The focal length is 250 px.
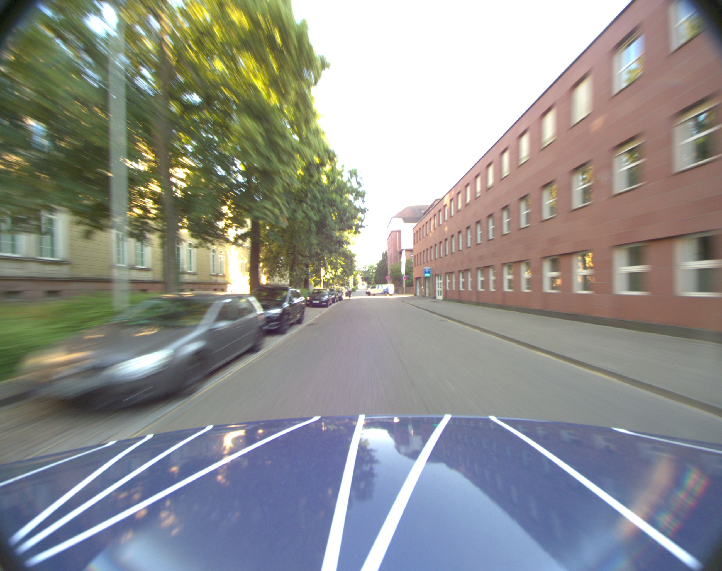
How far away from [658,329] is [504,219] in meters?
8.49

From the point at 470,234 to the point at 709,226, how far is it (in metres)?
12.8

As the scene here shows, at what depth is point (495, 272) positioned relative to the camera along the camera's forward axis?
47.4 feet

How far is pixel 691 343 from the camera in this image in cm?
598

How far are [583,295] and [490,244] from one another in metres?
6.58

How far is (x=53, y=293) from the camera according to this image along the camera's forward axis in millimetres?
15138

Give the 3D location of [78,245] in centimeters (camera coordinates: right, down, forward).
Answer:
(-1842, -275, 1643)

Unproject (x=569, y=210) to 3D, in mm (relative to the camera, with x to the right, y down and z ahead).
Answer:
(7630, -2849, 9347)

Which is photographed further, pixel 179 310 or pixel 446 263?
pixel 446 263

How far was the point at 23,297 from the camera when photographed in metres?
13.7

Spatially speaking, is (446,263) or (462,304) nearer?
(462,304)

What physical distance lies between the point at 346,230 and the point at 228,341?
38.7 feet

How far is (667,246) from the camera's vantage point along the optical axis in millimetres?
6519

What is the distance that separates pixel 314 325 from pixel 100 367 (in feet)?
28.9

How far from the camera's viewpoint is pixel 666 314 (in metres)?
6.57

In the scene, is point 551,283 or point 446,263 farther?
point 446,263

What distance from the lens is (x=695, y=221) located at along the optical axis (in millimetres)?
5879

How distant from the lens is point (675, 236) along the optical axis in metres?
6.23

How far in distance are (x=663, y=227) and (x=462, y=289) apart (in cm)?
1331

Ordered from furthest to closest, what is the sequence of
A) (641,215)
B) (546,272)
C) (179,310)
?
1. (546,272)
2. (641,215)
3. (179,310)

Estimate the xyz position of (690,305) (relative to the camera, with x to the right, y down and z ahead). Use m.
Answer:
(7.87, 0.42, 6.08)

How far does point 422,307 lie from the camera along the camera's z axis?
18.6 meters

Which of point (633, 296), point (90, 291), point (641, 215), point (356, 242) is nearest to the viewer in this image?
point (641, 215)
